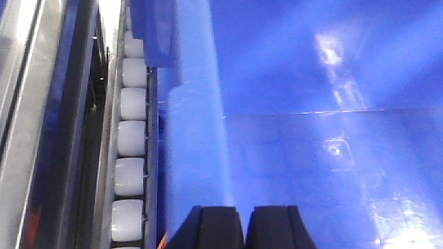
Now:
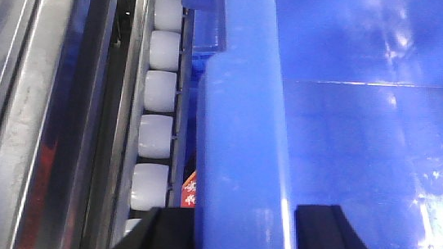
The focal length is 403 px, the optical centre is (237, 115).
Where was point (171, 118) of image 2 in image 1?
[142, 159]
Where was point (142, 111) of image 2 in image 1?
[117, 157]
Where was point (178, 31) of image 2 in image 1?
[144, 86]
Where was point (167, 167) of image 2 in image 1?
[141, 201]
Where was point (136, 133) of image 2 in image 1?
[113, 176]
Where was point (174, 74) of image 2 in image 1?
[143, 122]
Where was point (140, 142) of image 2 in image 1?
[116, 183]
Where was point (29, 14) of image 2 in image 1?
[14, 84]
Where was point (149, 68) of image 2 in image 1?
[121, 119]
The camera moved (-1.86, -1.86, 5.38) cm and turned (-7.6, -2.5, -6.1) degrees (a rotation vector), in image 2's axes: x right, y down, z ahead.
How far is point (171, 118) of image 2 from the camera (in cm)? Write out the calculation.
Same point in image 1: (142, 159)
Lens distortion: small
With the camera's turn undone = (142, 159) rotated by (7.6, 2.5, 6.1) degrees = (159, 96)
Parallax in y = 96 − 118 = -22 px
Pixels from centre = 96 − 115 = -19 px
Depth = (focal length × move down − pixels from centre × move ahead) / parallax = (403 × (-1.86) − (-19) × 5.38) / (-22) = (-749.58 − (-102.22)) / (-22) = -647.36 / (-22) = 29.4 cm
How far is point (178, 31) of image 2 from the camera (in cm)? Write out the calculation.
Same point in image 1: (144, 86)
Lens distortion: small
With the camera's turn undone = (144, 86) rotated by (7.6, 2.5, 6.1) degrees = (167, 23)
Parallax in x = 167 − 178 = -11 px
Pixels from centre = 167 − 237 = -70 px
Depth = (focal length × move right − pixels from centre × move ahead) / parallax = (403 × (-1.86) − (-70) × 5.38) / (-11) = (-749.58 − (-376.6)) / (-11) = -372.98 / (-11) = 33.9 cm
